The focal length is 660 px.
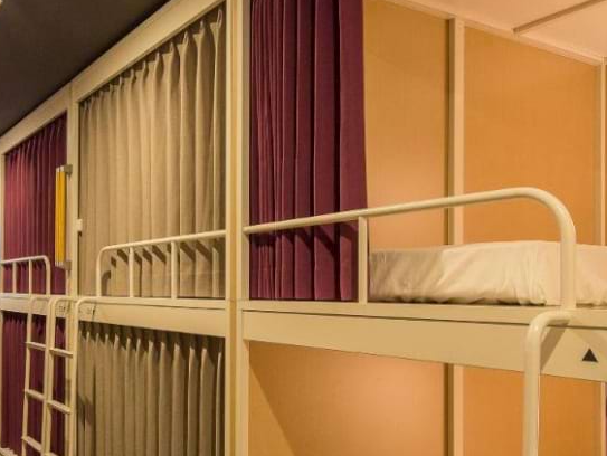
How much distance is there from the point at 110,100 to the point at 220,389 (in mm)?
1734

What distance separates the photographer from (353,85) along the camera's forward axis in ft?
6.66

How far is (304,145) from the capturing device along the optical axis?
2.13 metres

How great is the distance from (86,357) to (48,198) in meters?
1.24

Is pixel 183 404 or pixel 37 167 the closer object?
pixel 183 404

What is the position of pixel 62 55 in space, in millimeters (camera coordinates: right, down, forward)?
(-1261, -898, 3371)

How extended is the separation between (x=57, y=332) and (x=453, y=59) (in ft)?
8.75

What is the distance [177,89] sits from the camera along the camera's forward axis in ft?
9.36

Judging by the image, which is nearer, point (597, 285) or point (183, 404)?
point (597, 285)

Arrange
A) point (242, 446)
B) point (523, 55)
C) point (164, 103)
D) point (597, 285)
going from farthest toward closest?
point (523, 55) → point (164, 103) → point (242, 446) → point (597, 285)

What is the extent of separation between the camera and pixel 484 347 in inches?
61.2

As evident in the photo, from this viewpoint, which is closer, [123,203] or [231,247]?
[231,247]

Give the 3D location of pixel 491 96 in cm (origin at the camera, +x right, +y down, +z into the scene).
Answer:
(85, -60, 339)

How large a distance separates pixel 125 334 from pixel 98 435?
64 cm

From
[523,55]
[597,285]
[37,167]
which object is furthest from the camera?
[37,167]

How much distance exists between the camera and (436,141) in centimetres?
310

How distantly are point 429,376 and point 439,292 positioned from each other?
1.38 m

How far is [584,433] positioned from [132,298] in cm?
247

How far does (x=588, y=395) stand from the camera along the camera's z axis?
147 inches

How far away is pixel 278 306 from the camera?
2144 mm

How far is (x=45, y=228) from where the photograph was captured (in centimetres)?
412

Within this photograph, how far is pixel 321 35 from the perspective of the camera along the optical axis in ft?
6.88

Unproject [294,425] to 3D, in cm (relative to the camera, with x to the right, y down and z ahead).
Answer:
(-4, 72, 240)
